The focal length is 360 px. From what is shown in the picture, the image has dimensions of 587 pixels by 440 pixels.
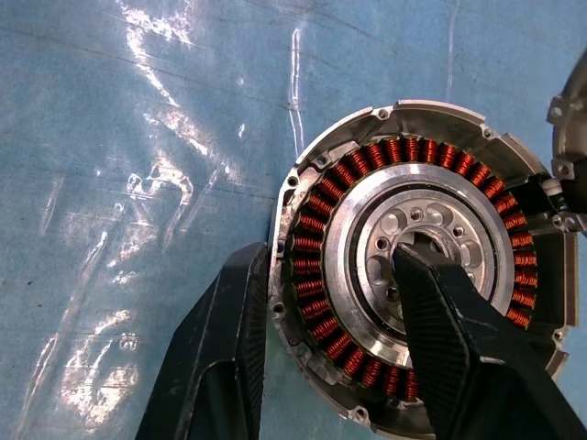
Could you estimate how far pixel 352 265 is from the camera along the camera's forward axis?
0.350 feet

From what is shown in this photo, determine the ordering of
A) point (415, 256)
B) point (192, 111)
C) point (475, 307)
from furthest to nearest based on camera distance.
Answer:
point (192, 111)
point (415, 256)
point (475, 307)

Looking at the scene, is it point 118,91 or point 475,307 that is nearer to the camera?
point 475,307

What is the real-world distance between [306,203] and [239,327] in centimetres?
5.4

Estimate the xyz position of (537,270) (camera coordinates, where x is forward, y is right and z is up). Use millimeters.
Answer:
(116, 80, -15)

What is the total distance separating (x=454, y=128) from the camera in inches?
4.67

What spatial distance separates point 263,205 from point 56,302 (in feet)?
0.21

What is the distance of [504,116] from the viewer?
16.2cm

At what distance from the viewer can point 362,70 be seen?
13.7 centimetres

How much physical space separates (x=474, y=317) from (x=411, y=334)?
28 mm

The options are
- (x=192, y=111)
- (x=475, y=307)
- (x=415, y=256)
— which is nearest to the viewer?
(x=475, y=307)

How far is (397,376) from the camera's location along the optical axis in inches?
4.07

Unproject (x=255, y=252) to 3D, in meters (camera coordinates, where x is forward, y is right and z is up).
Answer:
(0.097, -0.009, -0.008)

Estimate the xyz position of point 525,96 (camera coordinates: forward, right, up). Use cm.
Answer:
(16.7, 11.0, 6.0)

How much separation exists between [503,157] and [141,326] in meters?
0.12

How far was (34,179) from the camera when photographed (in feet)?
0.32

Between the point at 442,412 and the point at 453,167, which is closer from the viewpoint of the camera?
the point at 442,412

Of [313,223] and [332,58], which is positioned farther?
[332,58]

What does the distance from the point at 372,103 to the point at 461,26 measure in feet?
0.22

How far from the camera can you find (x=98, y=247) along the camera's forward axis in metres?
0.10

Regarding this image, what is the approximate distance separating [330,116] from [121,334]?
97 millimetres

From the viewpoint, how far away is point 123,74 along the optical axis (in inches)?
4.24

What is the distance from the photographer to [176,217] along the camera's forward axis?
0.356 ft
